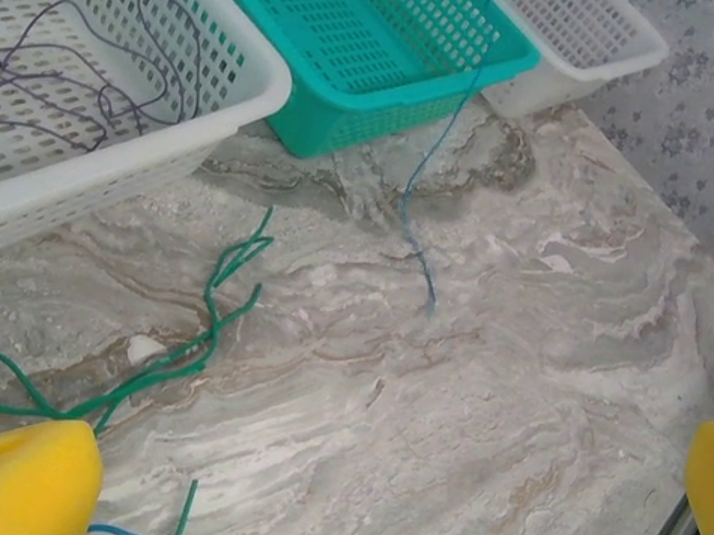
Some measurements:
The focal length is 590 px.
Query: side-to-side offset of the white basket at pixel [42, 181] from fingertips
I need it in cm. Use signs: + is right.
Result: -15.6
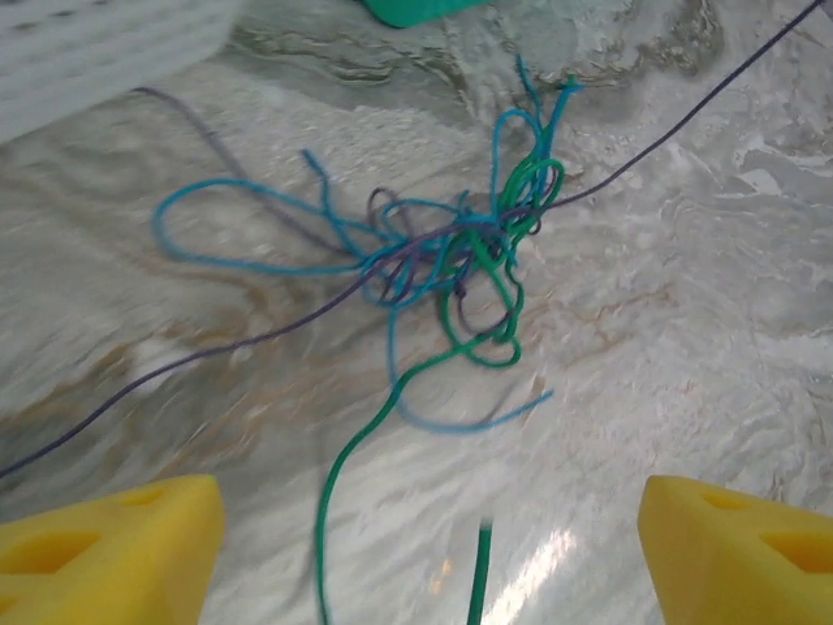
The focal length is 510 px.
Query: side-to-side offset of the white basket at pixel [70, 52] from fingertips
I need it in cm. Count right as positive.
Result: -11.1
